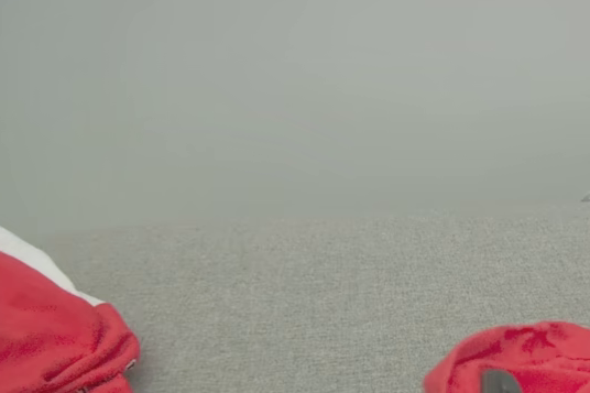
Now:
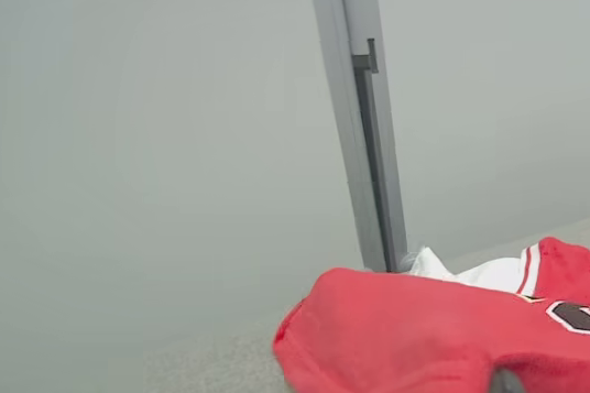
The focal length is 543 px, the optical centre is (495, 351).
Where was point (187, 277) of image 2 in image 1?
[453, 161]
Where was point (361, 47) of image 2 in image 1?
out of view
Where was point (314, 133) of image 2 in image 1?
out of view
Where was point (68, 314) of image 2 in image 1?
[355, 167]
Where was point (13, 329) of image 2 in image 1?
[312, 168]
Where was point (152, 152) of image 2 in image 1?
[463, 40]
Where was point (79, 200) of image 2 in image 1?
[394, 70]
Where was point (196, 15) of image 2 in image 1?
out of view
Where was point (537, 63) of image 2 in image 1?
out of view
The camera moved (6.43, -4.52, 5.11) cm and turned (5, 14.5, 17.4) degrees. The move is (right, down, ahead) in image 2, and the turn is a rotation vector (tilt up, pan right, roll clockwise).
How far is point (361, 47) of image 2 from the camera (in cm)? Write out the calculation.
Match in image 1: out of view, so can't triangulate
Depth by eye ≈ 57.9 cm
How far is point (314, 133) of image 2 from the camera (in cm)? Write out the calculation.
Match in image 1: out of view, so can't triangulate
Depth by eye ≈ 59.1 cm
